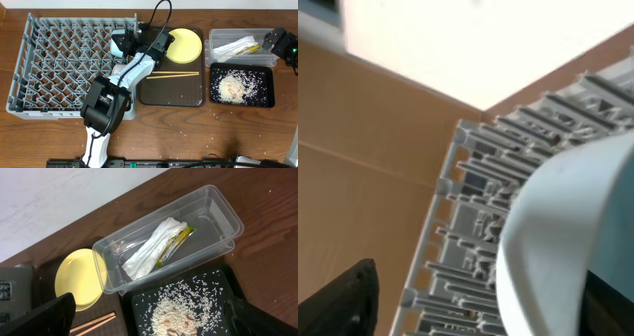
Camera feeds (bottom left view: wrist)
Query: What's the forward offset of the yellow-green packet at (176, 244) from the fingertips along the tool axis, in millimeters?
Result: 290 mm ahead.
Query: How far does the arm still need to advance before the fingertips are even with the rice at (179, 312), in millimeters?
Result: Looks like 199 mm.
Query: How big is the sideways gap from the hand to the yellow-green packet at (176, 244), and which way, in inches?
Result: 2.8 in to the right, approximately.
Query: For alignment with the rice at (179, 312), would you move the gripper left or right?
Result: The answer is right.
